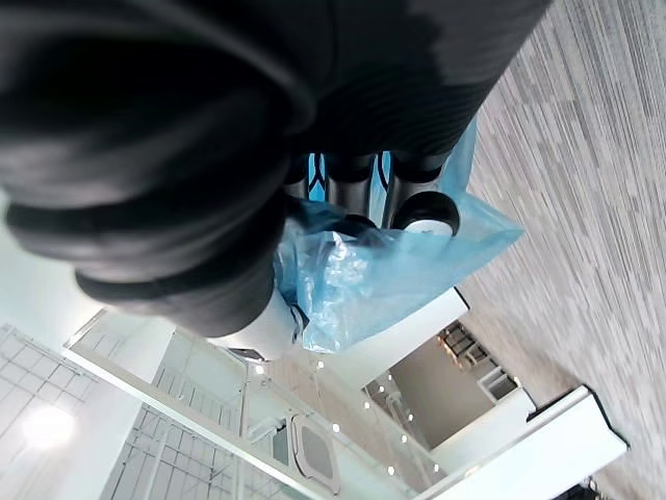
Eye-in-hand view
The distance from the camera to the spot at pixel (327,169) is 108 mm.
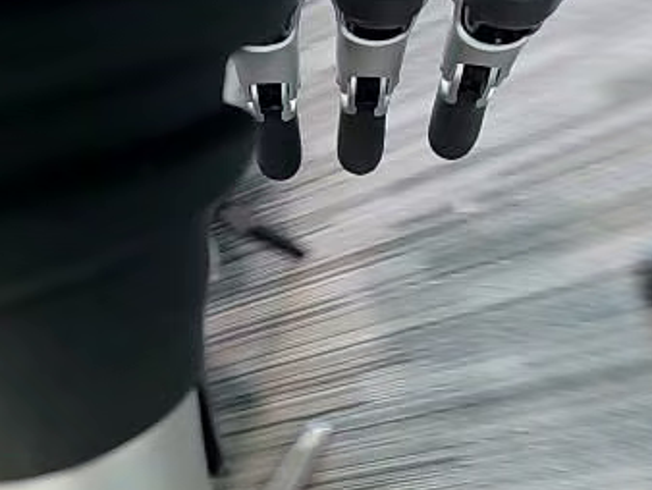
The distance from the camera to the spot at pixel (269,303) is 716 mm.
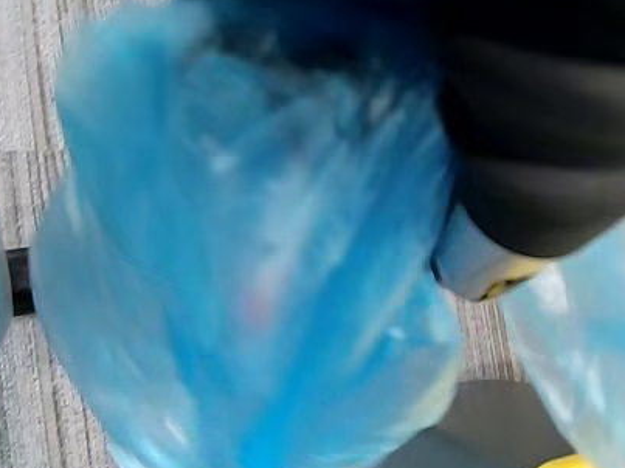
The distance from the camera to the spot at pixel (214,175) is 97 mm.
